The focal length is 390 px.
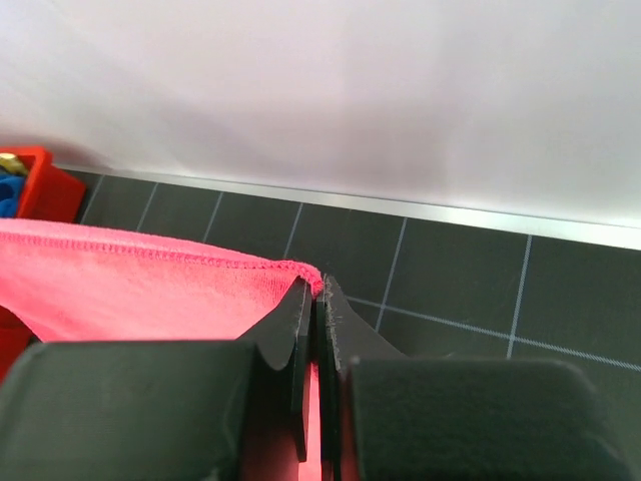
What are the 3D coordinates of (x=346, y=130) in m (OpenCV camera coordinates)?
(0.017, -0.079, 0.284)

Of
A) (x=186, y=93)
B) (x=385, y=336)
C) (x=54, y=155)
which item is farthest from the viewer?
(x=54, y=155)

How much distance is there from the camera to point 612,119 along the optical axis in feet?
0.666

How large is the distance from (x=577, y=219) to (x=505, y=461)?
34.5 centimetres

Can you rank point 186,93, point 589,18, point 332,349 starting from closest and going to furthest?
point 332,349
point 589,18
point 186,93

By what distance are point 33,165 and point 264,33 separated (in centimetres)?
43.2

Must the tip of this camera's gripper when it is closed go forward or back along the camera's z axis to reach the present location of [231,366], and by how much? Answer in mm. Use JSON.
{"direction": "back", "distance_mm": 116}

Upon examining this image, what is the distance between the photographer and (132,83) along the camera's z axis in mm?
302

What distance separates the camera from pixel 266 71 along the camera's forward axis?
244 mm

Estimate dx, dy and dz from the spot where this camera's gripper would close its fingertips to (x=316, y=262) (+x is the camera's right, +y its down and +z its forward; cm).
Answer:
(-0.2, 0.3, 23.3)

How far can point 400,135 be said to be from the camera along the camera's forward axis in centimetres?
27.2

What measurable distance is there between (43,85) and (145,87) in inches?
4.80

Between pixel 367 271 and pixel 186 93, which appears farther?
pixel 367 271

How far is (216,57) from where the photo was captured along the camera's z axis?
0.243m

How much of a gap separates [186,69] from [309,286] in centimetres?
20.7

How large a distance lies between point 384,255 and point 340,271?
44 millimetres

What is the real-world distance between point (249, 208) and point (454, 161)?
0.753 feet

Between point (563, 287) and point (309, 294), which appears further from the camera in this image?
point (563, 287)

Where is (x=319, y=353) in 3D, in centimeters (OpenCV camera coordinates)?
(0.0, 2.5, 8.6)

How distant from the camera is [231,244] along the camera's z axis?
1.391ft

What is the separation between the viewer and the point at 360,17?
0.185 m

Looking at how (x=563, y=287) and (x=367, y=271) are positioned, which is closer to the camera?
(x=563, y=287)

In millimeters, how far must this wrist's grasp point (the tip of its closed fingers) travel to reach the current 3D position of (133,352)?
117

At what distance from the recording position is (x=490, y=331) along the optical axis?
1.016 feet

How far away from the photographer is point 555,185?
0.278m

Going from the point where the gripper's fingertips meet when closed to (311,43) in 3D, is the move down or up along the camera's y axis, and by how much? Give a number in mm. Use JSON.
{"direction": "up", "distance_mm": 123}

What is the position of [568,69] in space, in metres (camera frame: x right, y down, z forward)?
(0.115, -0.079, 0.181)
